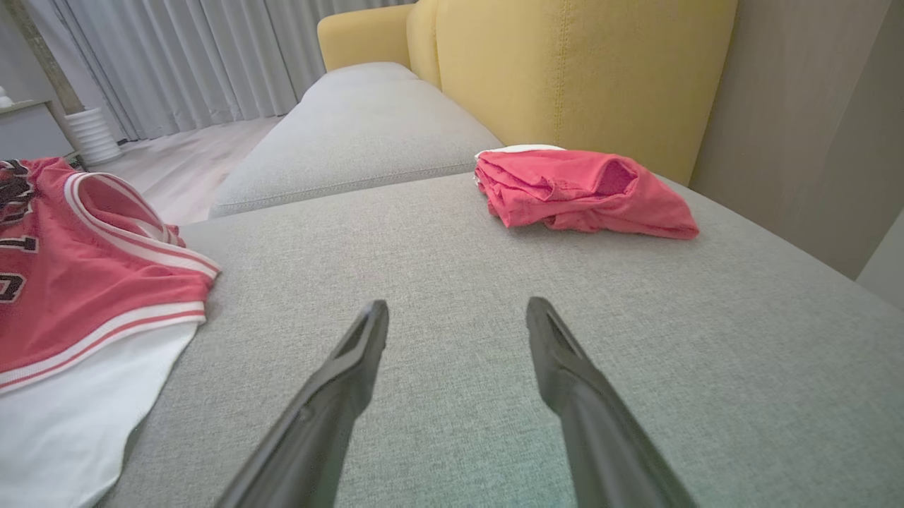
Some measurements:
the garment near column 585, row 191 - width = 6.7 centimeters
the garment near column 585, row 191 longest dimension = 17.1 centimeters
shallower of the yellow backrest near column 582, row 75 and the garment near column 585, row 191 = the garment
